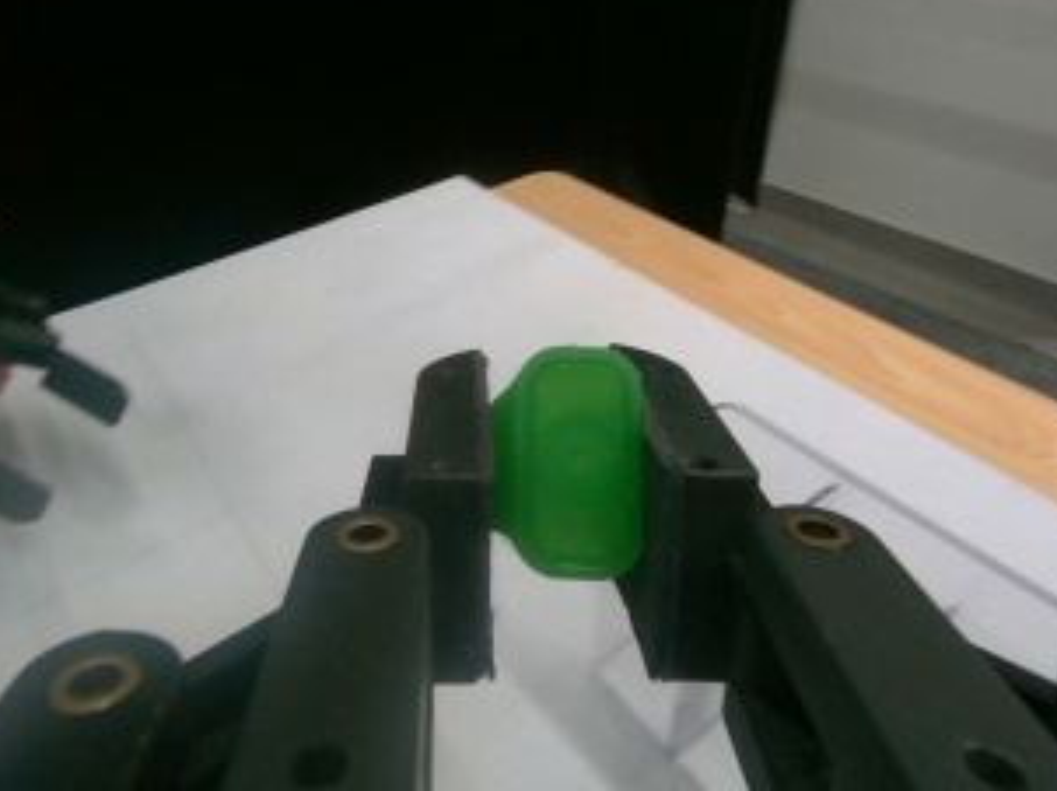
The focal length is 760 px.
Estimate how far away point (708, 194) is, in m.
1.400
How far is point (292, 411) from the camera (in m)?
0.419
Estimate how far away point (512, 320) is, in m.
0.474
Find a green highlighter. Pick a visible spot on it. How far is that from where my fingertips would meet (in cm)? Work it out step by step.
Where the fingertips would meet: pixel (538, 414), depth ≈ 11.2 cm
Green highlighter: pixel (568, 411), depth ≈ 9.0 cm
Ahead = object depth - fingertip depth = 9.0 - 11.2 = -2.2 cm
Right of the fingertips ≈ 0.2 cm
Down from the fingertips ≈ -0.2 cm
Distance = √(ahead² + right² + down²) = √((-2.2)² + 0.2² + (-0.2)²) = 2.2 cm
